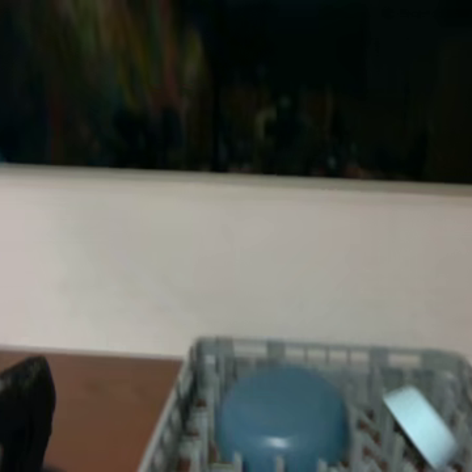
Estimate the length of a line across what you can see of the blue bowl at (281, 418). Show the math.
Actual size: about 18.3 cm
Edge pixels: (216, 418), (346, 418)
Size in the image = 346 - 216 = 130 px
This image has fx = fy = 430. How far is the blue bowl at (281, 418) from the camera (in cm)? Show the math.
Depth = focal length * actual size / size in the image = 430 * 18.3 / 130 = 60.5 cm
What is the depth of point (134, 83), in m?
0.746
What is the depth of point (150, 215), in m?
0.803
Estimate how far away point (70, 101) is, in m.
0.758
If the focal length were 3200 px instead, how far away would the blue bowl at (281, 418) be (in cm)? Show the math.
Depth = focal length * actual size / size in the image = 3200 * 18.3 / 130 = 450.5 cm
